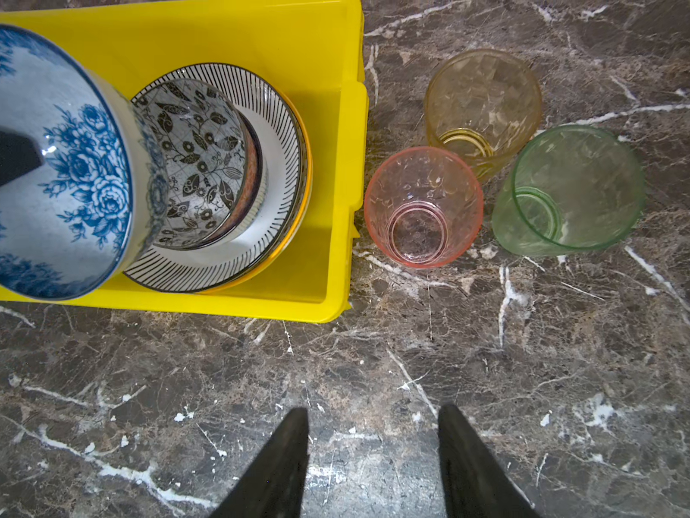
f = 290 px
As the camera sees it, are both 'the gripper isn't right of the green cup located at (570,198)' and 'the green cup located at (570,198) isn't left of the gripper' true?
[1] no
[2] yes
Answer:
[2] yes
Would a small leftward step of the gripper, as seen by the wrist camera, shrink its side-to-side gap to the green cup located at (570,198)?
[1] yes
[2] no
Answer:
[2] no
